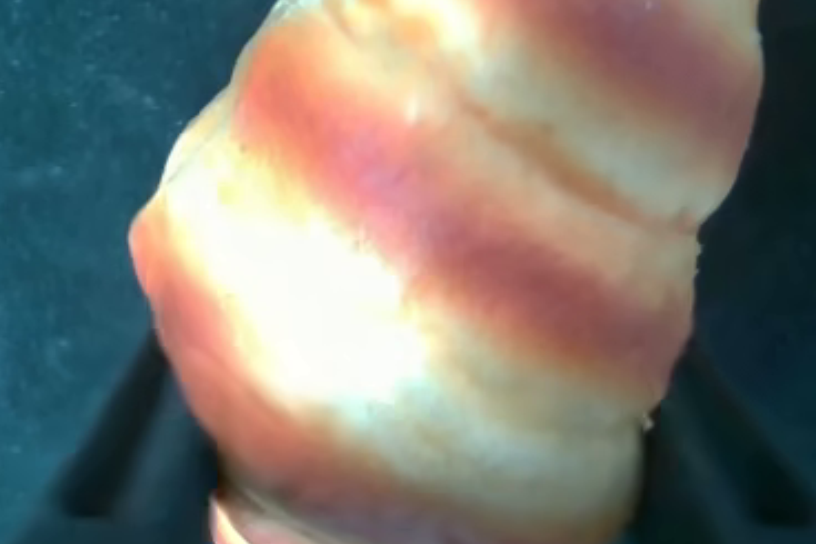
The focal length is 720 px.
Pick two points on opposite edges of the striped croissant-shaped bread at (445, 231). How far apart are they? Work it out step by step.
True size: about 7.0 cm
Opposite edges: (173, 151), (691, 305)
Apparent size = sqrt((691 - 173)^2 + (305 - 151)^2) = 540 px
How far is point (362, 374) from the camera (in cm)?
8.3
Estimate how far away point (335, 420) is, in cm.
8.6
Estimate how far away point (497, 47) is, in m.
0.07
